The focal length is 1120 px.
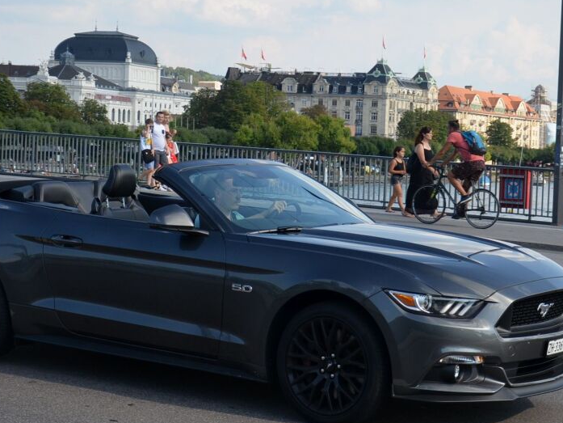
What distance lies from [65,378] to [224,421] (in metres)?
1.46

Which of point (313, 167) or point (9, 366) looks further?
point (313, 167)

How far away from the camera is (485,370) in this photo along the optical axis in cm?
567

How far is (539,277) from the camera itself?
602cm

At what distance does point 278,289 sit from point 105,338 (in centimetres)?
130

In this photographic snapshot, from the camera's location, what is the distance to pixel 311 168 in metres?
26.4

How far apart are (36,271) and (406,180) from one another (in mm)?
21320

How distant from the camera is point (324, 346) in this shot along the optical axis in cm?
592

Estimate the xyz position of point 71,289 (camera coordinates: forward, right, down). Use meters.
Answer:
(6.88, -1.27, 0.47)

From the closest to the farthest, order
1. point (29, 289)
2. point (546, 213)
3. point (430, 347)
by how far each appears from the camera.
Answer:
point (430, 347), point (29, 289), point (546, 213)

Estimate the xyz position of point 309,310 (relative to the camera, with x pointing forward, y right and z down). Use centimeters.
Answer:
(594, 15, 53)

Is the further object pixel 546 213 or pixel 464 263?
pixel 546 213

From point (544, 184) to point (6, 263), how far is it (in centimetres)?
1757

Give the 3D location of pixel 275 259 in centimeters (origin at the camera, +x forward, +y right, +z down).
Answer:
(613, -3, 26)

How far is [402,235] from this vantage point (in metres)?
6.54

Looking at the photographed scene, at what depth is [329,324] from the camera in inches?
232

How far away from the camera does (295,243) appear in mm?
6207

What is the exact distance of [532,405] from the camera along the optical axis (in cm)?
659

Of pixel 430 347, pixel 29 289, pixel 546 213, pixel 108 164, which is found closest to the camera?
pixel 430 347

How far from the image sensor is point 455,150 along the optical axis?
2118 centimetres

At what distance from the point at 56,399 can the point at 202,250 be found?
120 centimetres

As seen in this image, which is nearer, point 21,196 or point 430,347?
point 430,347

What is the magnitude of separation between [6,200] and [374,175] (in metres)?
18.8
